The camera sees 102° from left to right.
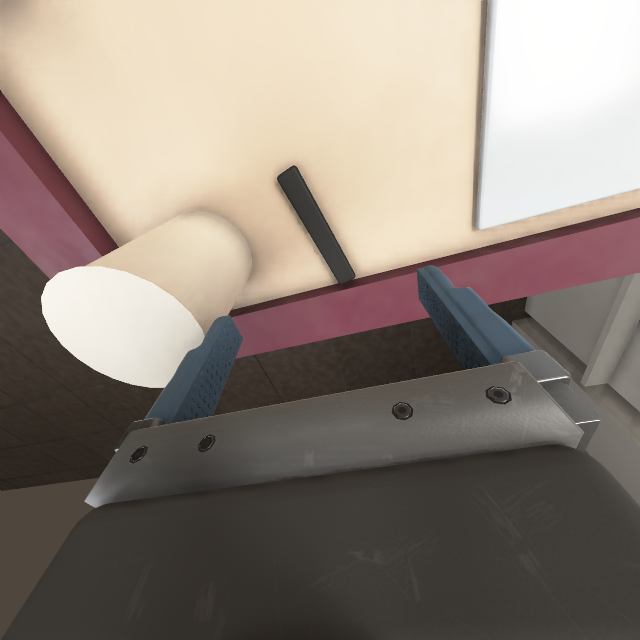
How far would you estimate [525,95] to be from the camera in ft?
0.617

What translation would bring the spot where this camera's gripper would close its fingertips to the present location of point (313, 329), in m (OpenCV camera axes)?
(-0.009, 0.019, 0.149)

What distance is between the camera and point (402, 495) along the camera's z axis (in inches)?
1.80

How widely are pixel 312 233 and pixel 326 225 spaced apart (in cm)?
1.5

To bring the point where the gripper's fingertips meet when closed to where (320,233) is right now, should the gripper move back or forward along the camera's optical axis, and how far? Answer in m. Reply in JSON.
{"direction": "forward", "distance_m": 0.093}

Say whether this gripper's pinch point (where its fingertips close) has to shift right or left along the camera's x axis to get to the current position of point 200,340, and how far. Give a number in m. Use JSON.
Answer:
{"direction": "left", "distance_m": 0.076}

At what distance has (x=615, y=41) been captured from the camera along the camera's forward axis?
172mm

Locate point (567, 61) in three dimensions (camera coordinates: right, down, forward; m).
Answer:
(0.170, -0.177, 0.177)

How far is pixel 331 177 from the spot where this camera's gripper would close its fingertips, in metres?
0.139

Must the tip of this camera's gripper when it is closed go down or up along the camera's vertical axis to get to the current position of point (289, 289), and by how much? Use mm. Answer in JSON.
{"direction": "up", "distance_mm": 27}

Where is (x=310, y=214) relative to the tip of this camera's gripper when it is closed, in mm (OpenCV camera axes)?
(-10, -89, 83)

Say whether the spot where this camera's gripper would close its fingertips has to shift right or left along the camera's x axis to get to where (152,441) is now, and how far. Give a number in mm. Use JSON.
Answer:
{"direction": "left", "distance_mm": 49}

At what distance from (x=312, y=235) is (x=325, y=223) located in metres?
0.017

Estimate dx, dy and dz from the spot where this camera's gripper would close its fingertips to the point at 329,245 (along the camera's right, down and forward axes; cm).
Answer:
(0.8, -6.5, 10.0)

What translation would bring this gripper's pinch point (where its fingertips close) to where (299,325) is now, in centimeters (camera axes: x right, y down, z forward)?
(-2.5, 1.4, 14.6)

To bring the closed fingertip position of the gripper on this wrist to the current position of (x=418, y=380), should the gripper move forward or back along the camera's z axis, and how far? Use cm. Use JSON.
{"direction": "back", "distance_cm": 8.9}

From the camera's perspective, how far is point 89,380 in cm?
167.5

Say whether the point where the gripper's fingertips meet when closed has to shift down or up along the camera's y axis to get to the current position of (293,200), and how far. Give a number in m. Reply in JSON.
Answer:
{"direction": "up", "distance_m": 0.099}

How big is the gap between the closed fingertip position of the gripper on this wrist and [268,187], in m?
0.145

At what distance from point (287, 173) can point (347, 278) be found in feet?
0.370
